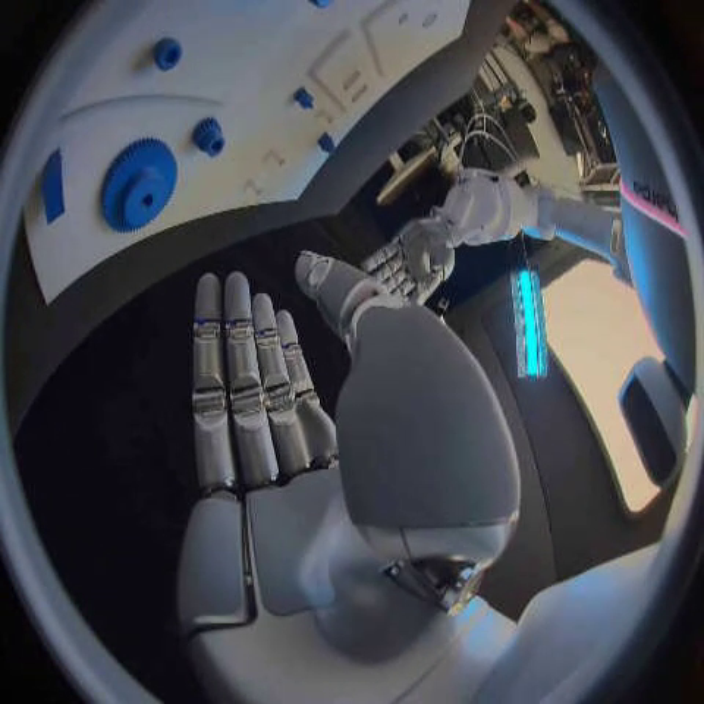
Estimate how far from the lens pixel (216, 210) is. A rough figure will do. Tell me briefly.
Close to 19 centimeters.
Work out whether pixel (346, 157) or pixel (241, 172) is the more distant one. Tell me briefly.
Farther: pixel (346, 157)
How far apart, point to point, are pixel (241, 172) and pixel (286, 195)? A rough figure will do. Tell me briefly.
Just about 15 centimeters.
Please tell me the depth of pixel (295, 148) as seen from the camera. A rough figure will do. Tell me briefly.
Around 21 centimeters.
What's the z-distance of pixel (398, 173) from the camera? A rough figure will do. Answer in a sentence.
That's 137 centimeters.
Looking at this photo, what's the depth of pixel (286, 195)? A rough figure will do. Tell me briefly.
Approximately 31 centimeters.
